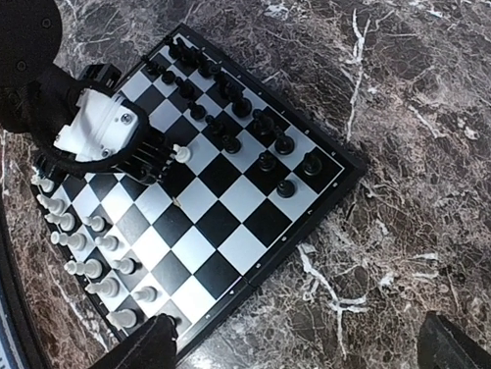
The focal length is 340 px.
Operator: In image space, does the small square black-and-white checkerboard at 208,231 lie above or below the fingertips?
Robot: The small square black-and-white checkerboard at 208,231 appears above the fingertips in the photo.
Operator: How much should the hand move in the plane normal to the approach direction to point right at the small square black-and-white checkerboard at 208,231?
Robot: Go 78 mm left and 88 mm down.
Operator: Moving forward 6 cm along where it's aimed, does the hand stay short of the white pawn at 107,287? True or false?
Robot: True
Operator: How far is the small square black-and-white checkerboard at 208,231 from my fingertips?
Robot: 210 mm from the fingertips.
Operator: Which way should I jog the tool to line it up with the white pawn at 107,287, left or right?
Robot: For the white pawn at 107,287, it's left.
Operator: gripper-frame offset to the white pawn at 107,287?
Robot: It's 180 mm left, 132 mm down and 134 mm forward.
